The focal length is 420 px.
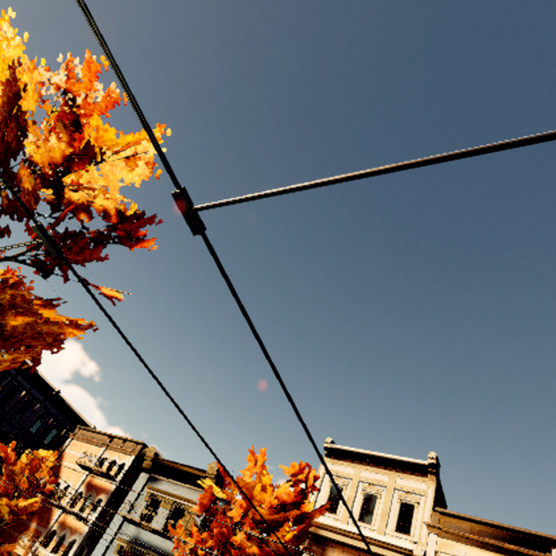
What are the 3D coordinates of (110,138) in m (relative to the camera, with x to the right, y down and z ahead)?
(-3.19, -2.59, 7.77)

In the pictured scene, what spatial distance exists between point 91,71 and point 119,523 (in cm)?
2356

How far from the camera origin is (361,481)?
20.1 m

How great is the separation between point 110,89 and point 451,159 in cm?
698

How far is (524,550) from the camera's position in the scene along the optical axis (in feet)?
52.7

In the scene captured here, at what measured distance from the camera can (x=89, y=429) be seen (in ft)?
94.8

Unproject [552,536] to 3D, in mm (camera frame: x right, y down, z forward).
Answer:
(9779, 9458, 16021)

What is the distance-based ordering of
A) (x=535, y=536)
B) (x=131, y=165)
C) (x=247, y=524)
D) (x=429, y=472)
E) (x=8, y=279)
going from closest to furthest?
(x=131, y=165) → (x=8, y=279) → (x=247, y=524) → (x=535, y=536) → (x=429, y=472)

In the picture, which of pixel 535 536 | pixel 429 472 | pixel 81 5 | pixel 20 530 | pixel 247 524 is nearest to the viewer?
pixel 81 5

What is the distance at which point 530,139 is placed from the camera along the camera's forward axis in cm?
146

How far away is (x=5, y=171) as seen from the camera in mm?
5647

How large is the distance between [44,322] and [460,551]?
17918 millimetres

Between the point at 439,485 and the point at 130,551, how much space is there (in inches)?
630

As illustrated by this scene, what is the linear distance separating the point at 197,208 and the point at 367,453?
21174 millimetres

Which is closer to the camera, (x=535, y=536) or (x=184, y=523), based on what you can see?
(x=535, y=536)

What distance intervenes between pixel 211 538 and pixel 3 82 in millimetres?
15903

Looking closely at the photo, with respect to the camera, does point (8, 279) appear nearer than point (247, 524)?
Yes

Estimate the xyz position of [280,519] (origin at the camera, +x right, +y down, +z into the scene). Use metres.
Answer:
(0.00, 9.25, 15.58)

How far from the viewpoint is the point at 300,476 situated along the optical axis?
16751mm

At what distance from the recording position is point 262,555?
48.8 ft

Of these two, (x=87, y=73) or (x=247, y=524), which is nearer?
(x=87, y=73)

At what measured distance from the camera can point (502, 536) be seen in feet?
55.0

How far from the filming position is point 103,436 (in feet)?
92.9
